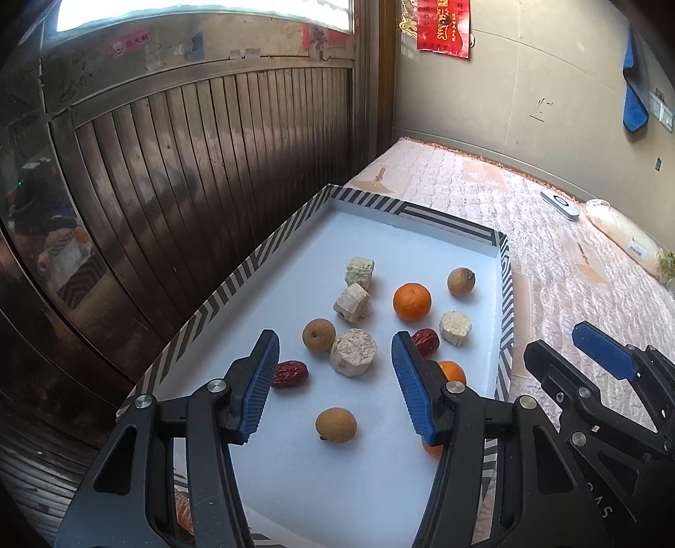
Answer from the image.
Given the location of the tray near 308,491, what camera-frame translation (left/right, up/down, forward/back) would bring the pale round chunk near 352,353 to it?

2.9 cm left / 8.1 cm down / 5.0 cm back

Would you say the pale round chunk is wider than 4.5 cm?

no

